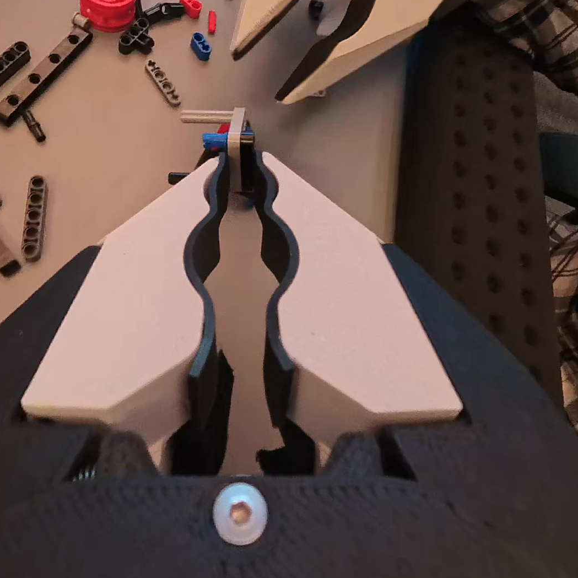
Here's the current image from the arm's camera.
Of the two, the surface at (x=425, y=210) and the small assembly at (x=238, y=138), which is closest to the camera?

small assembly at (x=238, y=138)

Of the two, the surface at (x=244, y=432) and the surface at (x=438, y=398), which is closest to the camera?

surface at (x=438, y=398)

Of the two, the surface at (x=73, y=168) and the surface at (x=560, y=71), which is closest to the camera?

surface at (x=73, y=168)

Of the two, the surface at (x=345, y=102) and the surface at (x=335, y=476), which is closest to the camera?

surface at (x=335, y=476)

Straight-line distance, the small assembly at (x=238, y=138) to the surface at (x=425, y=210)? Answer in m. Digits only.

0.151

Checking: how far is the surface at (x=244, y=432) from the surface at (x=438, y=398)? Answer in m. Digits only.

0.155

